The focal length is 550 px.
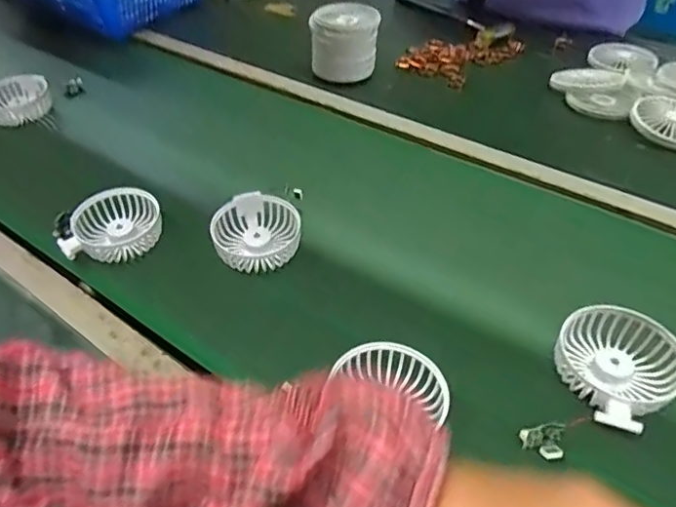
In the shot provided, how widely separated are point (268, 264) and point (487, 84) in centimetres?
46.0

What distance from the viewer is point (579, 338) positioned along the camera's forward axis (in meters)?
0.47

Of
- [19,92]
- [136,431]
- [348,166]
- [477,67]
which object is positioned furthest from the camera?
[477,67]

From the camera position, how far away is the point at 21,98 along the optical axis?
2.299ft

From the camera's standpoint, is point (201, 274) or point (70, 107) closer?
point (201, 274)

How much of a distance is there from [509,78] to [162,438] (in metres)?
0.73

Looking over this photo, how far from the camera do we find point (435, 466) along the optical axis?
21.8cm

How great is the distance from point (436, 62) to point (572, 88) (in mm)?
177

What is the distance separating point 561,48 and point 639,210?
1.132 ft

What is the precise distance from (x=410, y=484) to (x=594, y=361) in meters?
0.30

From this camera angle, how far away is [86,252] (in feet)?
1.68

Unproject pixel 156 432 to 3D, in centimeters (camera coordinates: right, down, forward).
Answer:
(-7.7, 7.6, 21.9)

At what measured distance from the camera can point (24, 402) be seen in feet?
0.70

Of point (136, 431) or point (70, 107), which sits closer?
point (136, 431)

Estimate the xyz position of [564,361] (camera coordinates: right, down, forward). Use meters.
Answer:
(0.177, 0.086, 0.449)

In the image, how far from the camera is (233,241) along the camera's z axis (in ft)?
1.82

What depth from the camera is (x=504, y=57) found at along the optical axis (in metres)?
0.81

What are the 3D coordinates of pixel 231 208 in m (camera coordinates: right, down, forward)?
(-0.111, -0.046, 0.555)

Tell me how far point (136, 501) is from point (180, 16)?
2.809 ft

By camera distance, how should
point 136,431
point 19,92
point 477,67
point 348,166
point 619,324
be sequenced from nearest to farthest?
point 136,431 → point 619,324 → point 348,166 → point 19,92 → point 477,67

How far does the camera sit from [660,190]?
24.14 inches

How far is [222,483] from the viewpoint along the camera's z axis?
0.21 m

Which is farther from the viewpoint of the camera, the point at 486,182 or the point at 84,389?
the point at 486,182
